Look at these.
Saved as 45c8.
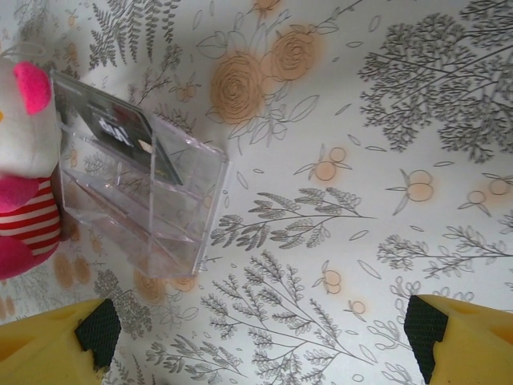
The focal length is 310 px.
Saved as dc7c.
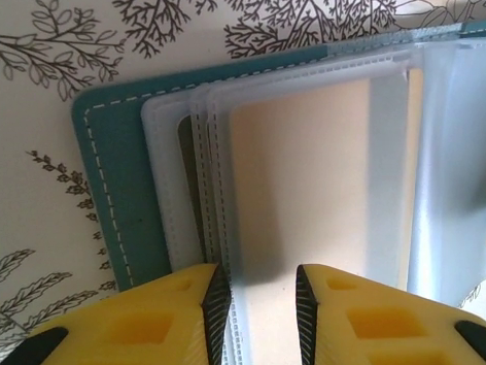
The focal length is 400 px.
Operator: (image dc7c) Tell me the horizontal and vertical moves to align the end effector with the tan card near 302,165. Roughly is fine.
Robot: right: 1 centimetre / up: 2 centimetres
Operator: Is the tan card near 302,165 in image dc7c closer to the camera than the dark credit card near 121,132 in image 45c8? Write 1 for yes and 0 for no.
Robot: 1
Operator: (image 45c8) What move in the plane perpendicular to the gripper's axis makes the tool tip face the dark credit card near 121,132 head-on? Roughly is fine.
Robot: left: 8 centimetres / up: 3 centimetres
